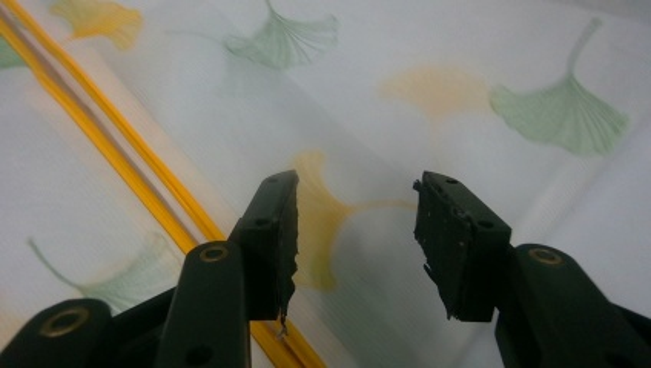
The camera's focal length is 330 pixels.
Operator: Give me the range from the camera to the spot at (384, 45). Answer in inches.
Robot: Roughly 7.1 inches from the viewpoint.
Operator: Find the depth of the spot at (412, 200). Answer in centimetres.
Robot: About 14.9 centimetres from the camera.
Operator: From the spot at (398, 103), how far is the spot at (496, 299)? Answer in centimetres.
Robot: My estimate is 11.4 centimetres.
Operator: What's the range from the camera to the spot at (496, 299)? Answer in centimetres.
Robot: Roughly 7.4 centimetres.
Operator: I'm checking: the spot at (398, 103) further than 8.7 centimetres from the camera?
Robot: Yes
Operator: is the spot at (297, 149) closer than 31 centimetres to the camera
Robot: Yes
